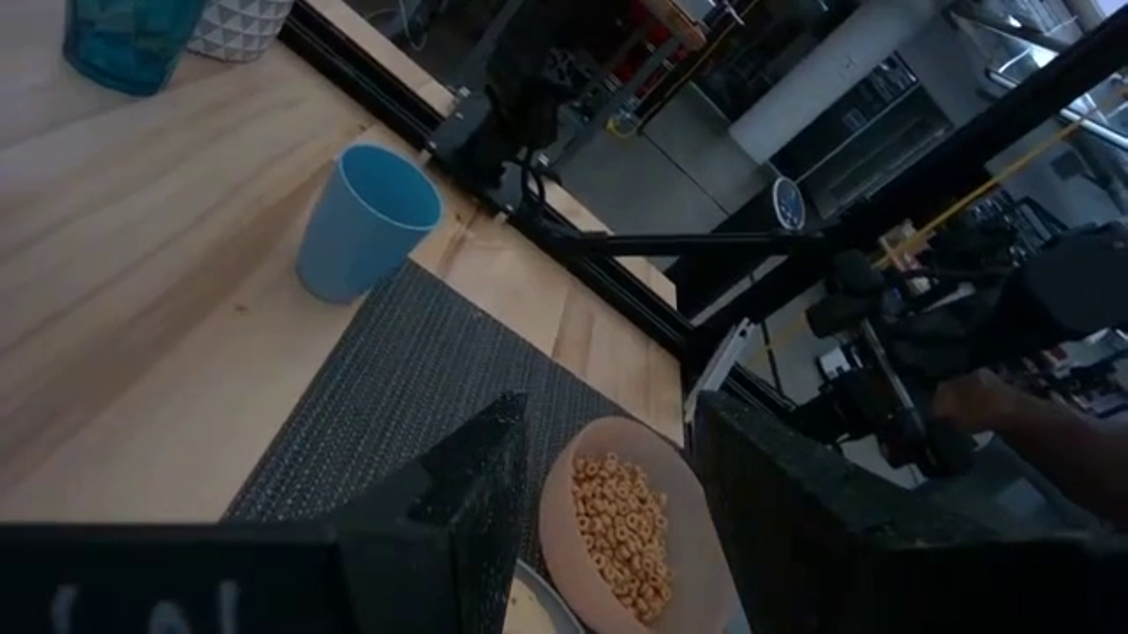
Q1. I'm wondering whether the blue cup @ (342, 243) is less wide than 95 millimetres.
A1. yes

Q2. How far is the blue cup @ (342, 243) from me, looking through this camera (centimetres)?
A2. about 38.5 centimetres

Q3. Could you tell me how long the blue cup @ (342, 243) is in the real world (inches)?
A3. about 4.6 inches

